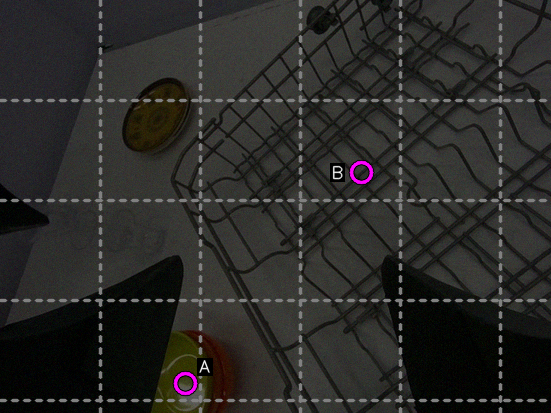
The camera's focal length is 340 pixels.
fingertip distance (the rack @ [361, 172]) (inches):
11.3
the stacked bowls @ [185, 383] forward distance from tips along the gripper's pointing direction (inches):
0.5
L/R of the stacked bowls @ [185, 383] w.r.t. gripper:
left
